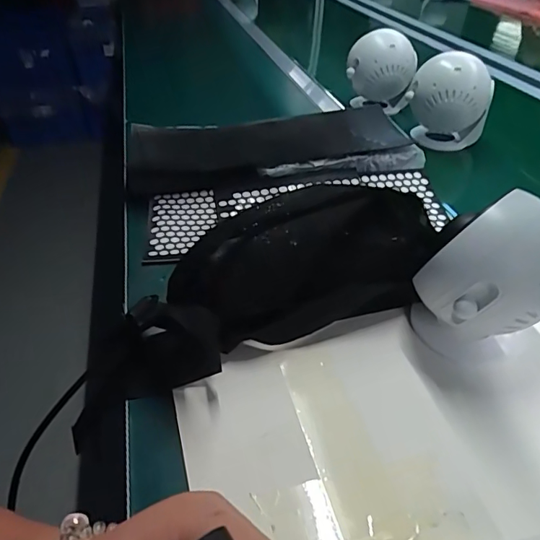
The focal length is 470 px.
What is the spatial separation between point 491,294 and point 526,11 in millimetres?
1731

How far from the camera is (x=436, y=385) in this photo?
37.7cm

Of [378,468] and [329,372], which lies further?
[329,372]

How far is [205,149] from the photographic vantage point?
0.676 m

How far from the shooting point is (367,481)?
310 mm

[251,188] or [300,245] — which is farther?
[251,188]

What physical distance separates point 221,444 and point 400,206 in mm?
245

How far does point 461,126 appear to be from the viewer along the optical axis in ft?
2.330

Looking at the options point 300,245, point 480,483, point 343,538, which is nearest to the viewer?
point 343,538

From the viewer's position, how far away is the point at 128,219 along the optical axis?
55.5 cm

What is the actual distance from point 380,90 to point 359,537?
0.710 m

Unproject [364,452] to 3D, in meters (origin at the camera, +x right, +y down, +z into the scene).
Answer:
(0.066, 0.127, 0.326)

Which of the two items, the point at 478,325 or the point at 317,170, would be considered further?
the point at 317,170

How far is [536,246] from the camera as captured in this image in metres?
0.324

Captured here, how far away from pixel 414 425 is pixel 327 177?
1.104 feet

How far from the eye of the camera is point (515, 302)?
33.1 cm

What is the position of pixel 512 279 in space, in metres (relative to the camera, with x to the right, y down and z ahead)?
(0.169, 0.007, 0.326)

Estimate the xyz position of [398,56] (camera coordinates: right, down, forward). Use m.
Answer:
(0.214, -0.356, 0.783)

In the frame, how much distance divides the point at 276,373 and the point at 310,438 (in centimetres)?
6.2

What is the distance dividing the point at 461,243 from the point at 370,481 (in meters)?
0.176

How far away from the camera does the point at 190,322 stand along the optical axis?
0.347 m

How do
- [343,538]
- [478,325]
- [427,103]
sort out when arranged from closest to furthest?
[343,538], [478,325], [427,103]

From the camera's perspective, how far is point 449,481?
1.029ft
